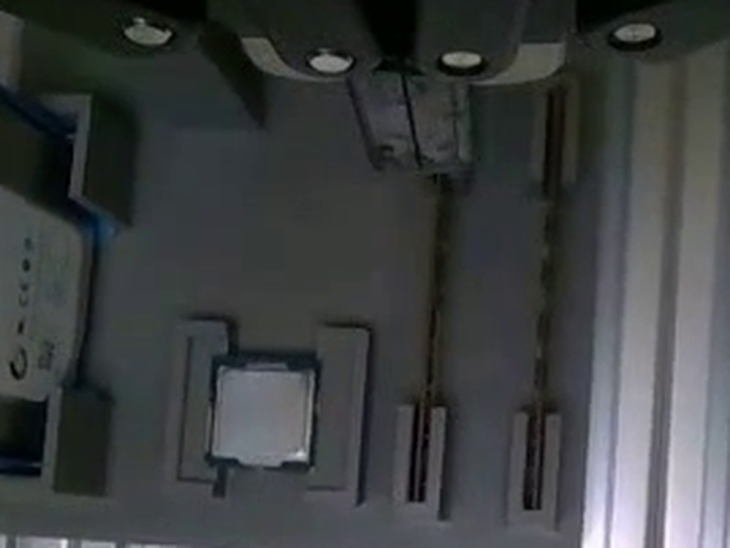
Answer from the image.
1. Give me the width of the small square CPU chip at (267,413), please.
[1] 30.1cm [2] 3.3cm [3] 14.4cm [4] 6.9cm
2
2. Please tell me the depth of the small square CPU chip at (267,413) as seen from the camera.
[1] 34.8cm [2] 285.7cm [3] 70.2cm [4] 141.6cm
1
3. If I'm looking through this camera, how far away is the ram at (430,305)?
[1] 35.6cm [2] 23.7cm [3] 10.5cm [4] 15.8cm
1
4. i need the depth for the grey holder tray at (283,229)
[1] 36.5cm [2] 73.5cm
1
